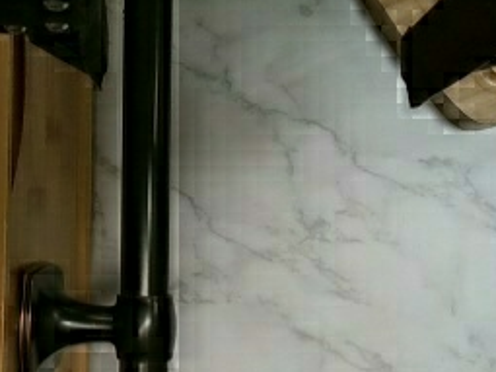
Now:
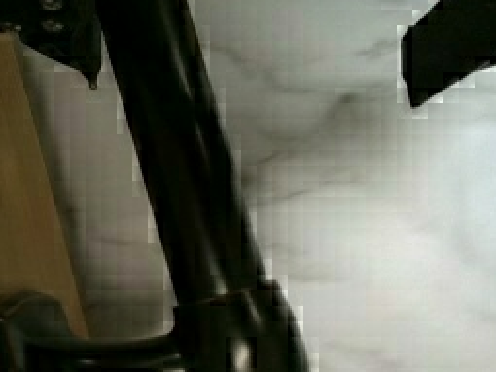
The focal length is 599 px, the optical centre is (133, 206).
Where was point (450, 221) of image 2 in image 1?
[447, 285]
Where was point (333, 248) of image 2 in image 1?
[366, 282]
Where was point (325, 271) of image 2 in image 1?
[356, 295]
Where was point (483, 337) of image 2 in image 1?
[445, 364]
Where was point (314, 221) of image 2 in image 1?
[358, 261]
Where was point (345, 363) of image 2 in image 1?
[351, 356]
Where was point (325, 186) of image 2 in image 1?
[373, 240]
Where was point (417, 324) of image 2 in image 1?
[405, 344]
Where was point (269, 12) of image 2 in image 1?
[369, 115]
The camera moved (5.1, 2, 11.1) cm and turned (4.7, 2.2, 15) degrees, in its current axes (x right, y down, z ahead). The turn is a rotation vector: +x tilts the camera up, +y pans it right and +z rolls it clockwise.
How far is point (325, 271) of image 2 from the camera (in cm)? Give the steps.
Same point in image 1: (356, 295)
Lens distortion: small
With the camera's turn undone = (356, 295) rotated by (-4.7, -2.2, -15) degrees = (354, 286)
Parallax in x = 354 - 325 = 29 px
Pixels from centre = 354 - 133 = 221 px
Depth = (focal length · move right - pixels from centre · move ahead) / parallax = (599 · 5.1 - 221 · 11.1) / 29 = (3054.9 - 2453.1) / 29 = 601.8 / 29 = 20.8 cm
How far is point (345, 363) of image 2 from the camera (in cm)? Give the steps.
Same point in image 1: (351, 356)
Lens distortion: small
With the camera's turn undone = (351, 356) rotated by (-4.7, -2.2, -15) degrees = (367, 347)
Parallax in x = 367 - 345 = 22 px
Pixels from centre = 367 - 133 = 234 px
Depth = (focal length · move right - pixels from centre · move ahead) / parallax = (599 · 5.1 - 234 · 11.1) / 22 = (3054.9 - 2597.4) / 22 = 457.5 / 22 = 20.8 cm
